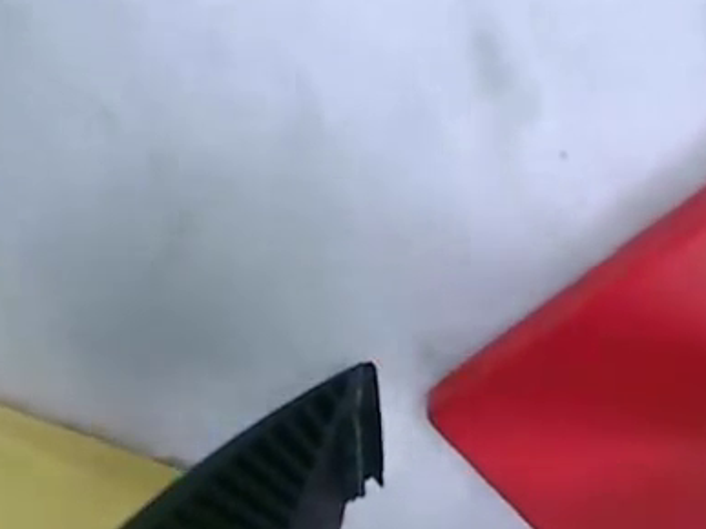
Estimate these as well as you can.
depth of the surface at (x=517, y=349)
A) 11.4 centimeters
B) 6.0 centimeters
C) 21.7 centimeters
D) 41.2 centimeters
A) 11.4 centimeters
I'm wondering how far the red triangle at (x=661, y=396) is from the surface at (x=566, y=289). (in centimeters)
2.0 centimeters.
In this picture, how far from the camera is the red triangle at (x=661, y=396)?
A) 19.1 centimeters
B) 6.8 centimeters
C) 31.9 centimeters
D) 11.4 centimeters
D) 11.4 centimeters
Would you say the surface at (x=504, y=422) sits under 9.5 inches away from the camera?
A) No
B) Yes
B) Yes
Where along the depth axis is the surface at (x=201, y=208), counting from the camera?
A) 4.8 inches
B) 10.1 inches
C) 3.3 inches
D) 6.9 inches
A) 4.8 inches
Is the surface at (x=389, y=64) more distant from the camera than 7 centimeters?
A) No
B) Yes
B) Yes
